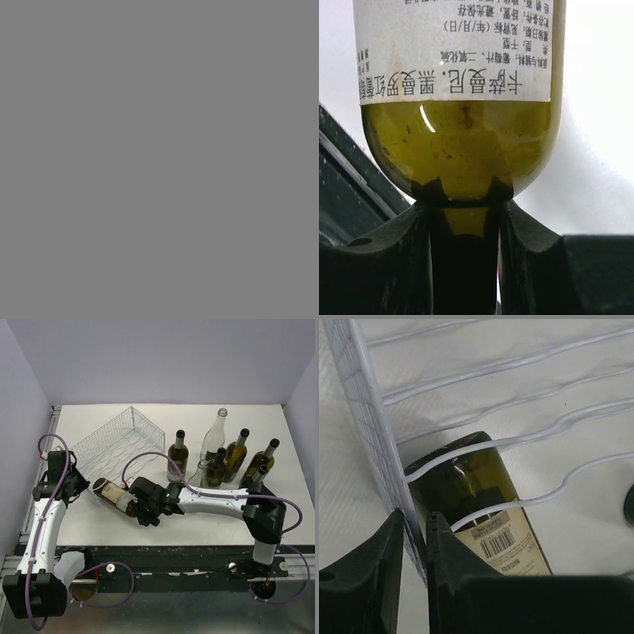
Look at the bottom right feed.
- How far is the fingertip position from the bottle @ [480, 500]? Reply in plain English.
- The fingertips are 0.075 metres from the bottle @ [480, 500].
